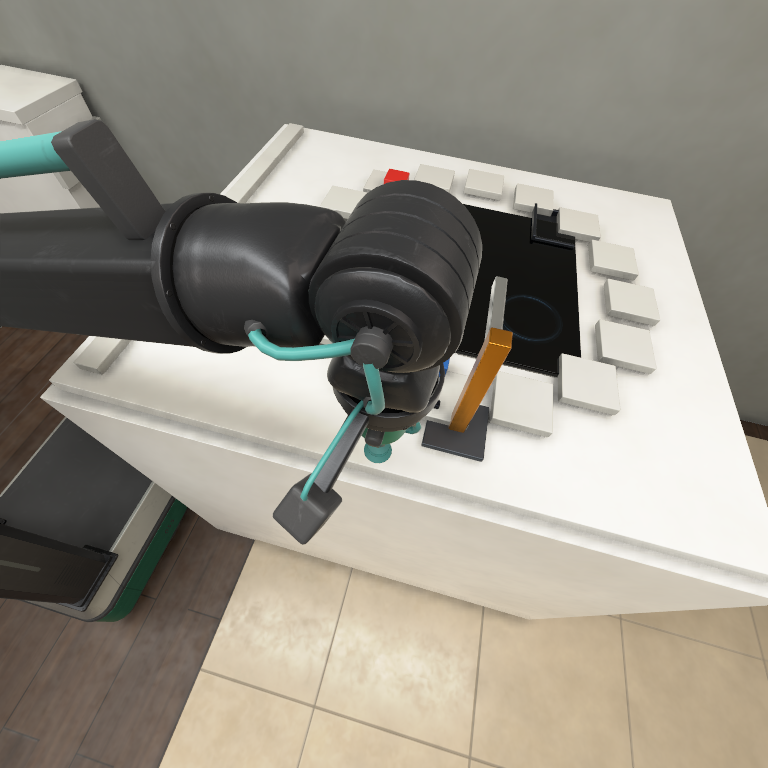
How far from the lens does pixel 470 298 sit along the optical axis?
0.519 feet

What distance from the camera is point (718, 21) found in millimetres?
795

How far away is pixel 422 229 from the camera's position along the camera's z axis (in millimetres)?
142

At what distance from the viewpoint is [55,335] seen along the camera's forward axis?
68.39 inches

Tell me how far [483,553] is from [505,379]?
32.2 cm

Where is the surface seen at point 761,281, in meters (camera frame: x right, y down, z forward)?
(1.215, -0.330, 1.208)

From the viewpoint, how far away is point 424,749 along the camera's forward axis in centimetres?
103.5

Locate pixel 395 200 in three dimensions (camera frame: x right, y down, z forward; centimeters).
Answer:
(0.5, -7.4, 15.1)

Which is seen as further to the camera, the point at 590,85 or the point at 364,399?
the point at 590,85

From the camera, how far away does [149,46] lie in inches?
43.31

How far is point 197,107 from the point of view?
1207mm

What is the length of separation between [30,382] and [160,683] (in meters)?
1.323

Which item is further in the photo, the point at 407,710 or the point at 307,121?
the point at 307,121

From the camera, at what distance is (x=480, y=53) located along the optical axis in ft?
3.053

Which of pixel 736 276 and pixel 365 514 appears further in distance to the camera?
pixel 736 276

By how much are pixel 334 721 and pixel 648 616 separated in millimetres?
1053

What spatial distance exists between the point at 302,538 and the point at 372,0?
1.227 metres

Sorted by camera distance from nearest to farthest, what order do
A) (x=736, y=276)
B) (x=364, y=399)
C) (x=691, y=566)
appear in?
(x=364, y=399), (x=691, y=566), (x=736, y=276)

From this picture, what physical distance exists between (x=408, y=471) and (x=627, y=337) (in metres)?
0.467

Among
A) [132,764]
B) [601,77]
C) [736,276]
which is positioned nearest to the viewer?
[601,77]

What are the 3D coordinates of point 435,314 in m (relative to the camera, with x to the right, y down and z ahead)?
(0.019, -0.026, 0.140)

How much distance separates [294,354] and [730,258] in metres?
1.559

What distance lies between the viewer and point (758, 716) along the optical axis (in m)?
1.125
